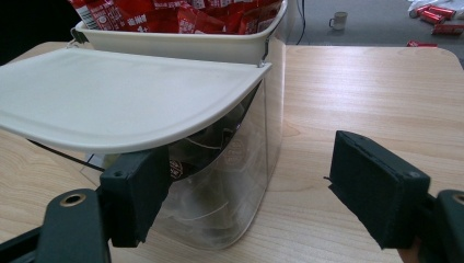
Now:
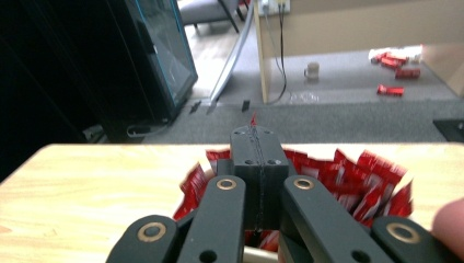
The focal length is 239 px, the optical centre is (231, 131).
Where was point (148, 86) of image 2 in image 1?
hidden
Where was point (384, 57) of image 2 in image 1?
[426, 9]
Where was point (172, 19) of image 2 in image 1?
out of view
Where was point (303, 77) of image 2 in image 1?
[328, 27]
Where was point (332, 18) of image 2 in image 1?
out of view
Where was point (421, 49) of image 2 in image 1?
out of view
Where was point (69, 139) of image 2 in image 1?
hidden
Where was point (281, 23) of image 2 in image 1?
out of view
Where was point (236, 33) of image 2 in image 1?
out of view
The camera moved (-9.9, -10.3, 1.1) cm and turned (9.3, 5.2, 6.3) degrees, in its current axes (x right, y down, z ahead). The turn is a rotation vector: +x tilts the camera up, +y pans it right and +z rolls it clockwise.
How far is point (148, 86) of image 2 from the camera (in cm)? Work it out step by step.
Same point in image 1: hidden, so can't triangulate
Depth ≈ 140.6 cm
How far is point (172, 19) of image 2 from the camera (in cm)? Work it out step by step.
Same point in image 1: out of view, so can't triangulate
Depth ≈ 169.1 cm
